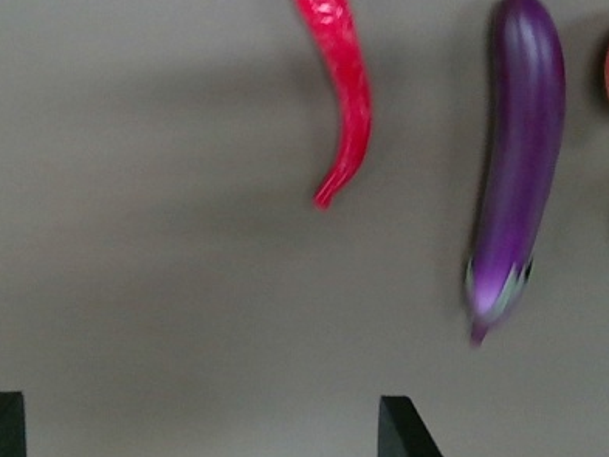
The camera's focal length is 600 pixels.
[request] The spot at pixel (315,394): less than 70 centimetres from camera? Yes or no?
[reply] Yes
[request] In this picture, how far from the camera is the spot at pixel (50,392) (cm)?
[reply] 47.4 centimetres or so.
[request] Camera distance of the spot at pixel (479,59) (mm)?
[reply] It's roughly 393 millimetres from the lens.
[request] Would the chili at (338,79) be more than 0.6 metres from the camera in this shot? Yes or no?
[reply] No
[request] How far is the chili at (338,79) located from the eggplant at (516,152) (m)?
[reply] Roughly 0.121 metres.
